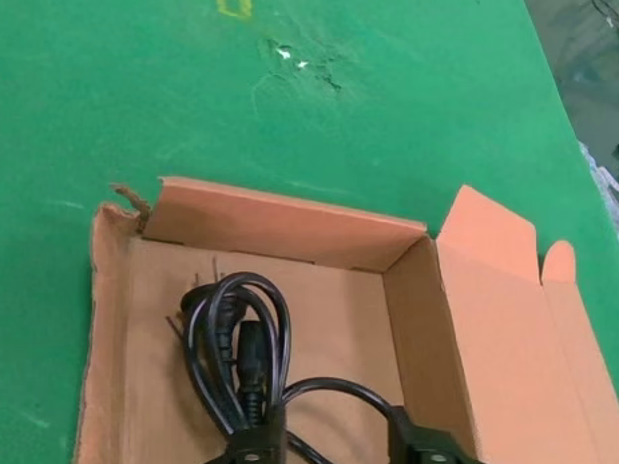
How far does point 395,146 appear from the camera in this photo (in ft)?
1.484

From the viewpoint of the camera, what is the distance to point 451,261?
1.129 feet

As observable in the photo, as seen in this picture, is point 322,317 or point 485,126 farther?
point 485,126

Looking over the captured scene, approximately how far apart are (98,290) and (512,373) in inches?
10.66

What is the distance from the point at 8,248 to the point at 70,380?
0.248 feet

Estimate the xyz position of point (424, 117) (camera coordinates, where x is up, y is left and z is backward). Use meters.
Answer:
(0.108, -0.108, -0.492)

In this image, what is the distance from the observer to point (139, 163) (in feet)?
1.065

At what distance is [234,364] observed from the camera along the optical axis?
0.258 metres

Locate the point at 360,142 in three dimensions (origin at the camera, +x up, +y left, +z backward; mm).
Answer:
(74, -42, -433)

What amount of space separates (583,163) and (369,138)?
1.019 ft

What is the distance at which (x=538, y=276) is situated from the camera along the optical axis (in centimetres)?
45.3

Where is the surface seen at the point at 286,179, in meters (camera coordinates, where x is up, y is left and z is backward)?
(0.037, 0.016, -0.378)

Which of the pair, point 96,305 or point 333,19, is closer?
point 96,305

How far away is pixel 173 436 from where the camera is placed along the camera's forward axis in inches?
10.34

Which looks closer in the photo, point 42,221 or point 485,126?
point 42,221

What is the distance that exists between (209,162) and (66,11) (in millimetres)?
139

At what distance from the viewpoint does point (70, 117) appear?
1.034ft

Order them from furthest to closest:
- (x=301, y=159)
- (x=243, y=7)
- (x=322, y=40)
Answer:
1. (x=322, y=40)
2. (x=243, y=7)
3. (x=301, y=159)

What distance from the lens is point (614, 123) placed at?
272.4 cm

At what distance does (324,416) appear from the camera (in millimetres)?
309

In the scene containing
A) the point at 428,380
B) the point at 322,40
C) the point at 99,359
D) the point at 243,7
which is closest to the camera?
the point at 99,359

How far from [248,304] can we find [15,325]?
0.373ft

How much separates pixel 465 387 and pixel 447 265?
7.7cm
